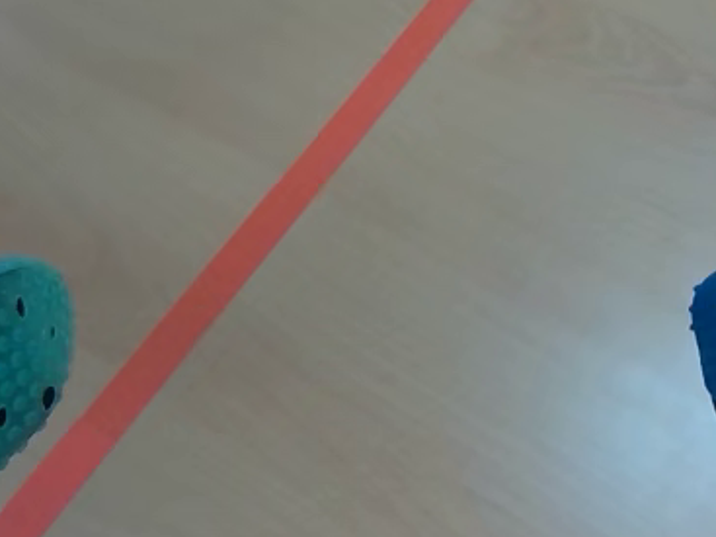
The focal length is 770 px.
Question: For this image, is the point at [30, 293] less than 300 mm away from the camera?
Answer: Yes

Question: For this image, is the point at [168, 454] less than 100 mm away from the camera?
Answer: No

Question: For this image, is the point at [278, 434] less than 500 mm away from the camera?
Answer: Yes

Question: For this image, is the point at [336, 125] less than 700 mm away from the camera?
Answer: Yes

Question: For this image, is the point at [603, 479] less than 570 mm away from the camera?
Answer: Yes

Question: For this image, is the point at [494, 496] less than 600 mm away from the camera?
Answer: Yes

